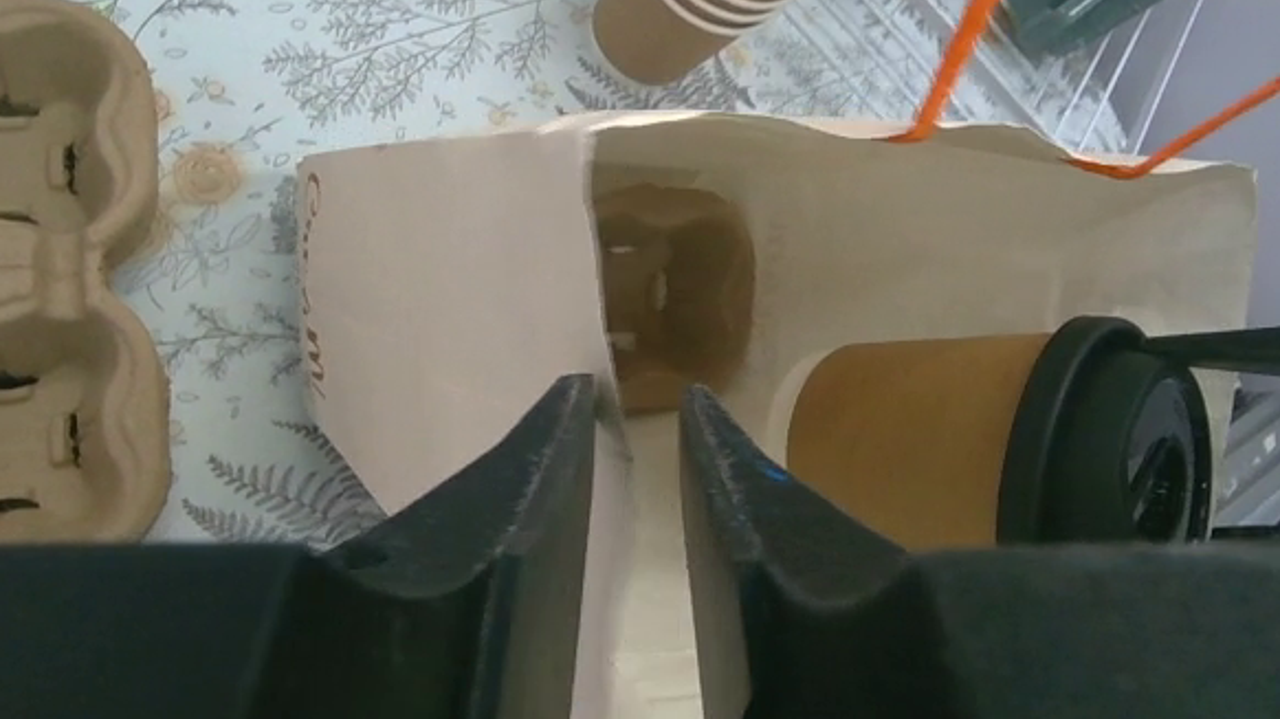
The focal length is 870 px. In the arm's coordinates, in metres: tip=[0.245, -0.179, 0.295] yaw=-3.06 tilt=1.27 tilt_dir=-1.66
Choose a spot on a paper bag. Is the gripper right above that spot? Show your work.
Paper bag: pixel (451, 286)
Going straight down, the gripper lands at: (351, 523)
Error right in the picture ≈ -0.019 m (as if seen from straight overhead; perspective puts the point's pixel right of the landing spot)
Error up in the picture ≈ 0.036 m
Picture right, in the arm's axes = (cos(yaw), sin(yaw)) = (cos(-3.06), sin(-3.06)) = (-0.997, -0.082)
Picture up, in the arm's axes = (-sin(yaw), cos(yaw)) = (0.082, -0.997)
Move = error right × picture right + error up × picture up = -0.019 × (-0.997, -0.082) + 0.036 × (0.082, -0.997) = (0.022, -0.034) m
Goal = tip + move = (0.245, -0.179) + (0.022, -0.034) = (0.267, -0.213) m
Length of the move = √(0.022² + (-0.034)²) = 0.040 m
Lined up (within 0.02 m)? 0.040 ≥ 0.02, so no
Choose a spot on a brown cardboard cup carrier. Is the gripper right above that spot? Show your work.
Brown cardboard cup carrier: pixel (60, 381)
Going straight down, the gripper lands at: (351, 523)
Error right in the picture ≈ -0.117 m
Error up in the picture ≈ 0.044 m
Picture right, in the arm's axes = (cos(yaw), sin(yaw)) = (cos(-3.06), sin(-3.06)) = (-0.997, -0.082)
Picture up, in the arm's axes = (-sin(yaw), cos(yaw)) = (0.082, -0.997)
Move = error right × picture right + error up × picture up = -0.117 × (-0.997, -0.082) + 0.044 × (0.082, -0.997) = (0.120, -0.034) m
Goal = tip + move = (0.245, -0.179) + (0.120, -0.034) = (0.365, -0.213) m
Length of the move = √(0.120² + (-0.034)²) = 0.125 m
Lined up (within 0.02 m)? 0.125 ≥ 0.02, so no
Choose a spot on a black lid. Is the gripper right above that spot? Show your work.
Black lid: pixel (1107, 462)
Going straight down, the gripper lands at: (351, 523)
Error right in the picture ≈ 0.111 m
Error up in the picture ≈ -0.004 m
Picture right, in the arm's axes = (cos(yaw), sin(yaw)) = (cos(-3.06), sin(-3.06)) = (-0.997, -0.082)
Picture up, in the arm's axes = (-sin(yaw), cos(yaw)) = (0.082, -0.997)
Move = error right × picture right + error up × picture up = 0.111 × (-0.997, -0.082) + (-0.004) × (0.082, -0.997) = (-0.111, -0.005) m
Goal = tip + move = (0.245, -0.179) + (-0.111, -0.005) = (0.134, -0.184) m
Length of the move = √((-0.111)² + (-0.005)²) = 0.111 m
Lined up (within 0.02 m)? 0.111 ≥ 0.02, so no
